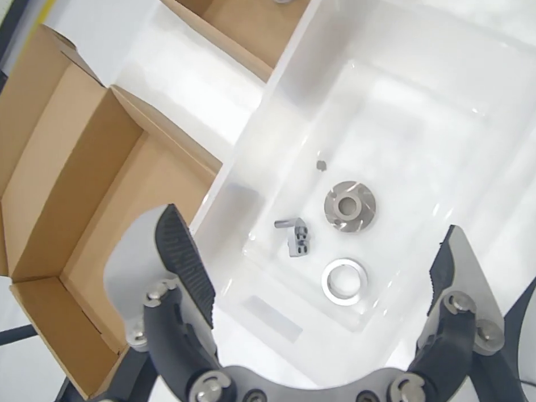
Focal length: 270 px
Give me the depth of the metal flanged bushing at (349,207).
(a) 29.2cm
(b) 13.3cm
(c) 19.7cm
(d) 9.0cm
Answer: (a) 29.2cm
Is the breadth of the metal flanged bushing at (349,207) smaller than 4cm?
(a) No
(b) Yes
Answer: (a) No
